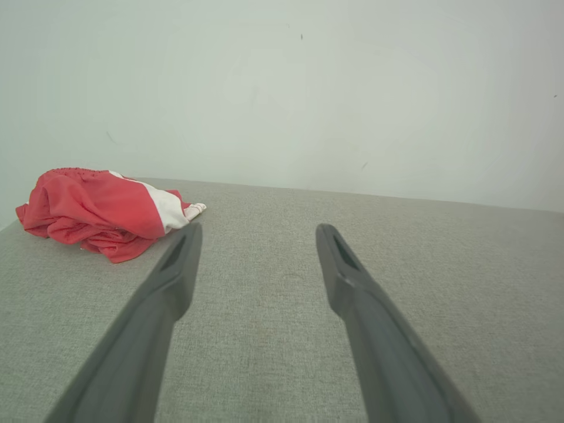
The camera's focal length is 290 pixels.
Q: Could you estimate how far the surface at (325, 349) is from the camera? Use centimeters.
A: 22.5 cm
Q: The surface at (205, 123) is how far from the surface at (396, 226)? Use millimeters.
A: 445 mm
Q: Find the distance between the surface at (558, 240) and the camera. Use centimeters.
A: 44.4 cm
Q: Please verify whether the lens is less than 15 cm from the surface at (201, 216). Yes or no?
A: no
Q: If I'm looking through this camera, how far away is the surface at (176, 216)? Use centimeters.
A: 29.3 cm
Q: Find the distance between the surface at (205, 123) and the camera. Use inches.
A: 24.6 in
